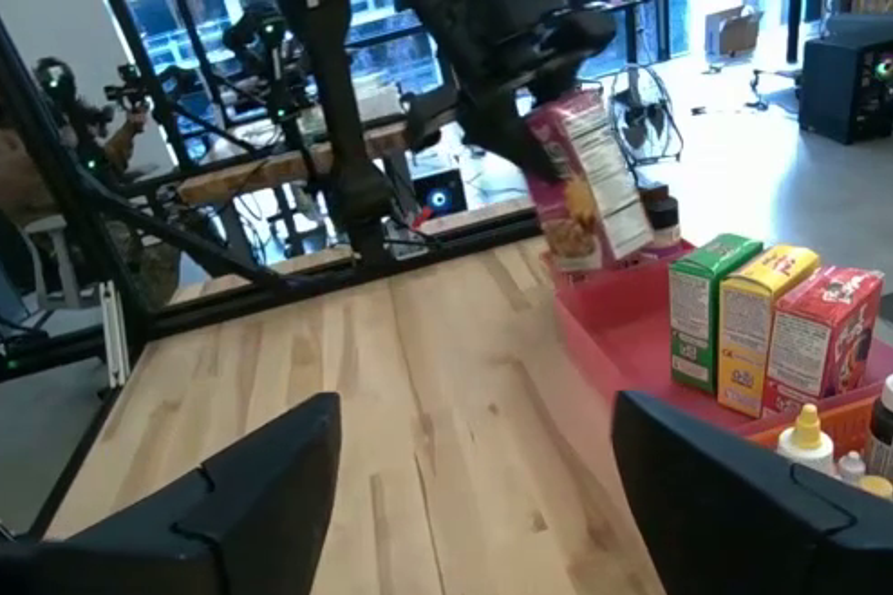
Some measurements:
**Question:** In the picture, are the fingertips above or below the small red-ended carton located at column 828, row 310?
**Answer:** The fingertips appear below the small red-ended carton located at column 828, row 310 in the picture.

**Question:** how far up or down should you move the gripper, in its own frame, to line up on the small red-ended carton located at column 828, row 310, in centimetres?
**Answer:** Shift 7 cm down.

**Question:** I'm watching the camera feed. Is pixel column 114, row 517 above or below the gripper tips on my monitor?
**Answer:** In the picture, pixel column 114, row 517 is below the gripper tips.

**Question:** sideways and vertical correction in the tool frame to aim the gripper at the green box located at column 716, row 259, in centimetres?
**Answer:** You'd move 22 cm to the right and 6 cm down.

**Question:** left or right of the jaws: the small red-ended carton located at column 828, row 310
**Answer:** That's right.

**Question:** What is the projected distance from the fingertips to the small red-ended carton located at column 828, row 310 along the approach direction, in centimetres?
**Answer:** Roughly 27 cm ahead of the tips.

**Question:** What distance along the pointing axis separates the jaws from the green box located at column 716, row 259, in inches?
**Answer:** 14 in along the approach axis.

